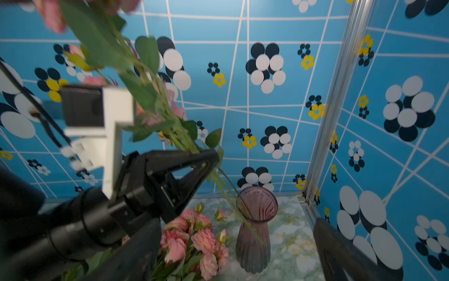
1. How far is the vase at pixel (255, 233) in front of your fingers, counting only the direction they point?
Approximately 0.164 m
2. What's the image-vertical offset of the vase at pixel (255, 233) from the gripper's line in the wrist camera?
Down 0.251 m
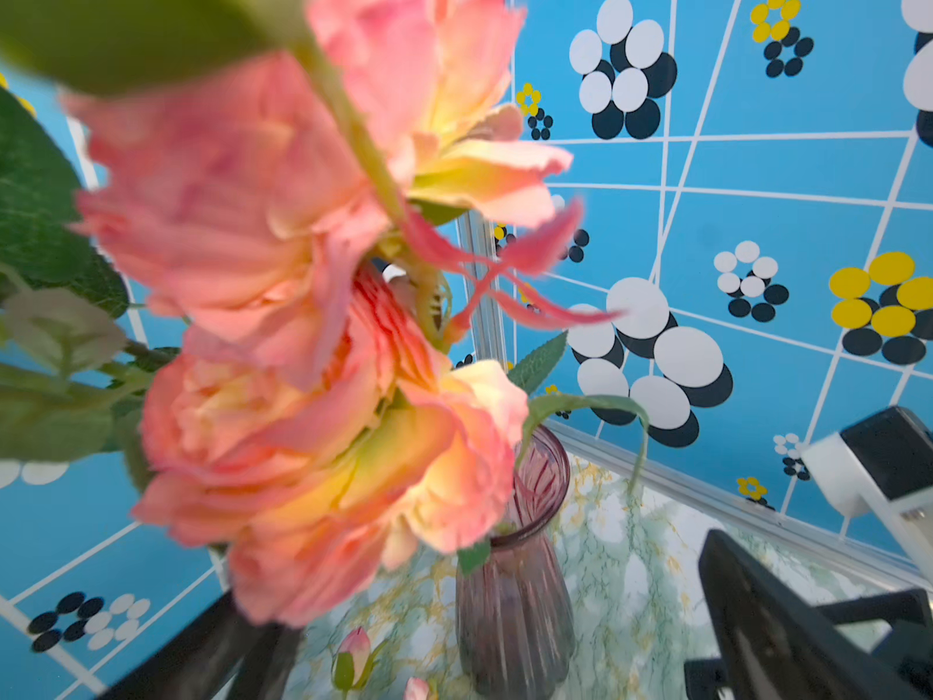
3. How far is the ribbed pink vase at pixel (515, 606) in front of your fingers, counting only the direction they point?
Approximately 0.114 m
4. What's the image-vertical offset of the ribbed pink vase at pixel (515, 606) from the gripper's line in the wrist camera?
Down 0.222 m
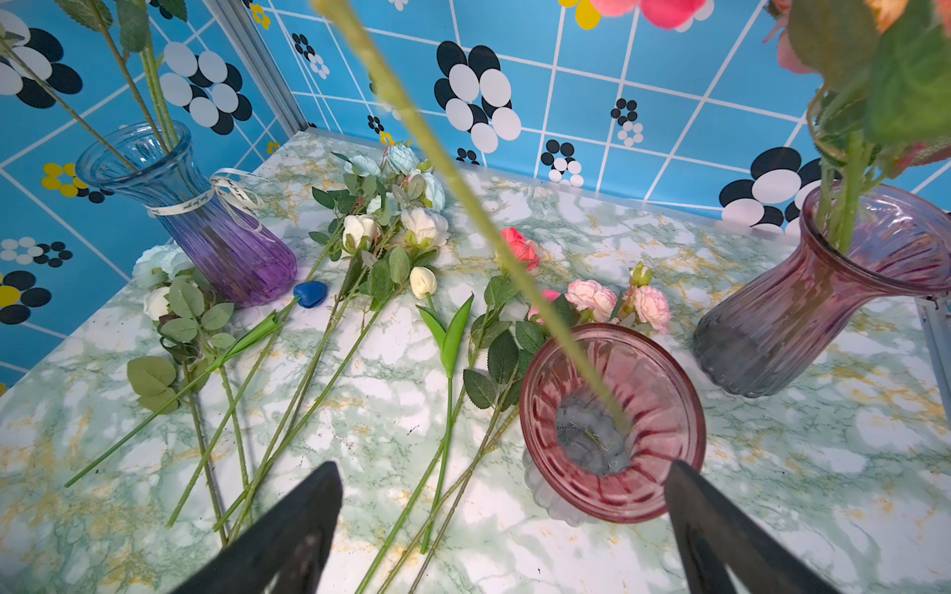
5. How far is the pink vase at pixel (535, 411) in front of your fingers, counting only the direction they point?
Approximately 0.080 m
